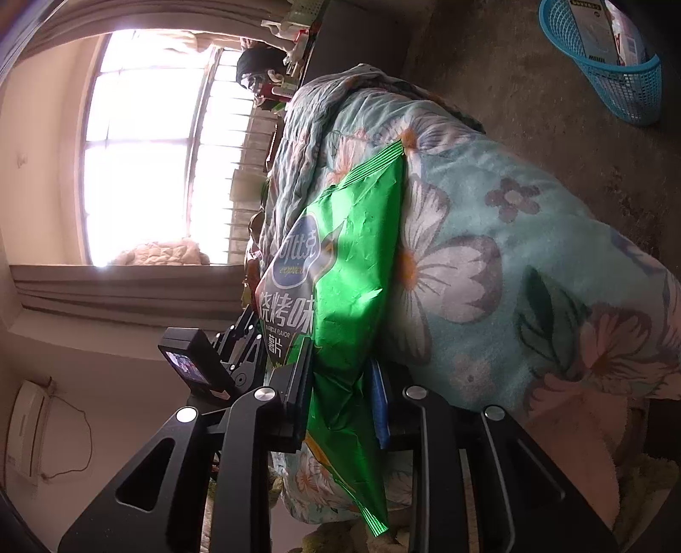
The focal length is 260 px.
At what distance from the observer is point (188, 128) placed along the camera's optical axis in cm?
181.8

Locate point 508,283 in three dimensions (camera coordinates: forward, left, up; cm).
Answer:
(6.0, -4.6, -0.1)

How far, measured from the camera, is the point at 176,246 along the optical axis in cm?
194.7

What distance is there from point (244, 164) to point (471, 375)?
8.042ft

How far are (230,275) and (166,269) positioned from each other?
420mm

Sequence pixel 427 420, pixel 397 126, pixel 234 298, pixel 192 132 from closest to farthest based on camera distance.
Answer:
pixel 427 420, pixel 397 126, pixel 234 298, pixel 192 132

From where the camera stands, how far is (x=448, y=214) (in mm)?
81

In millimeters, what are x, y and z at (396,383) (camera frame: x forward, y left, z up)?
(85, -20, -36)

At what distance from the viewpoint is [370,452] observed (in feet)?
0.317

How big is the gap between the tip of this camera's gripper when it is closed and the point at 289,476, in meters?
0.274

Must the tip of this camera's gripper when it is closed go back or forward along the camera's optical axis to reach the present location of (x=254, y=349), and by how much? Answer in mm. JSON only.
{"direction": "forward", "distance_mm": 170}

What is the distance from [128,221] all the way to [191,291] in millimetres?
1448

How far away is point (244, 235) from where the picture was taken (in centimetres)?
247.6

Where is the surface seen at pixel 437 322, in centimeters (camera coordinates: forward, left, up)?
(8.2, -3.3, -1.4)

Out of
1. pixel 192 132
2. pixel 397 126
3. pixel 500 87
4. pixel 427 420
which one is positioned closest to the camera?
pixel 427 420

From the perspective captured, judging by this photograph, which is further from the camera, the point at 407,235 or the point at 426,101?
the point at 426,101

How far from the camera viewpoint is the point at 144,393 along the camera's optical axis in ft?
3.810

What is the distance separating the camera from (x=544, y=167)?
392 millimetres

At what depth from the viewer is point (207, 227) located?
2.284 meters

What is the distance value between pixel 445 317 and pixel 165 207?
2742 millimetres

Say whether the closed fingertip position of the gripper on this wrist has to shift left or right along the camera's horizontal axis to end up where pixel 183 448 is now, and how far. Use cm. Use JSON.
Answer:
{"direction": "left", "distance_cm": 4.2}

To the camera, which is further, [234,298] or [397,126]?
[234,298]

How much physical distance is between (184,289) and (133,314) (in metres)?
0.404

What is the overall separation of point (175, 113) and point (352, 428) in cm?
270.9

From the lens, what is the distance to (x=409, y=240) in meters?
0.097

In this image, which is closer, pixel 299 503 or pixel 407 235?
pixel 407 235

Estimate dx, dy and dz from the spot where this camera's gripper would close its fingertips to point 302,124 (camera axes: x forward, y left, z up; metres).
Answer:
(0.135, 0.042, 0.217)
